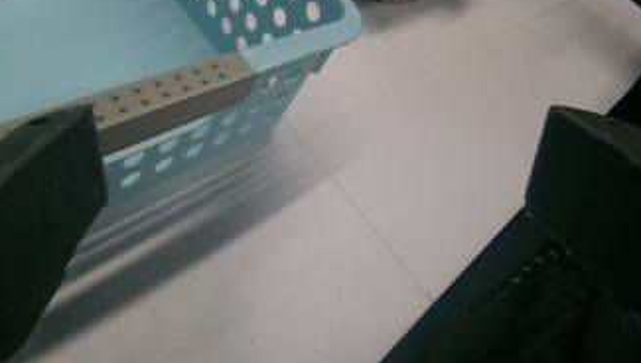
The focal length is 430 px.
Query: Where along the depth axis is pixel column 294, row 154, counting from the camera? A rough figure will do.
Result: 23cm
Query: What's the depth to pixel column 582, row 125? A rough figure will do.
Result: 8cm
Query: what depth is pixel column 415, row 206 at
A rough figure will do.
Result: 24cm
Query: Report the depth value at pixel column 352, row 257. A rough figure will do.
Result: 21cm
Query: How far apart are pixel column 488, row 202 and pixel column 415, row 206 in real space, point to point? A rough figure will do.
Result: 6cm
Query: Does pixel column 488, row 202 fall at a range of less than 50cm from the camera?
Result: yes
